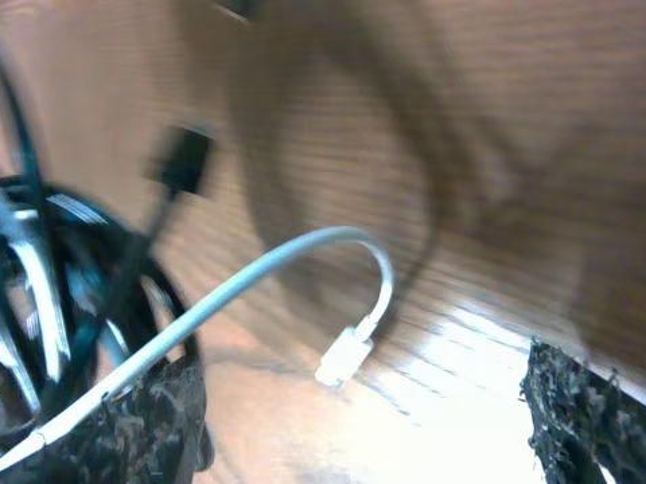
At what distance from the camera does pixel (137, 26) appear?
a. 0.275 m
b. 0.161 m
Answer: a
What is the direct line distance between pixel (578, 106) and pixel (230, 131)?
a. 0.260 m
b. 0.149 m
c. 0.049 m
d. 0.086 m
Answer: b
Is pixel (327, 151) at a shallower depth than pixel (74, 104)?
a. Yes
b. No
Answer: a
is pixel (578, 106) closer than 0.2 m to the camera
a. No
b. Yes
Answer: b
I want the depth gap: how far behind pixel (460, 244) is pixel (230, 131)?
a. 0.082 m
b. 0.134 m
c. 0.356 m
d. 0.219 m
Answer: a
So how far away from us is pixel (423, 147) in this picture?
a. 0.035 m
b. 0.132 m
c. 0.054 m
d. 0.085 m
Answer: b
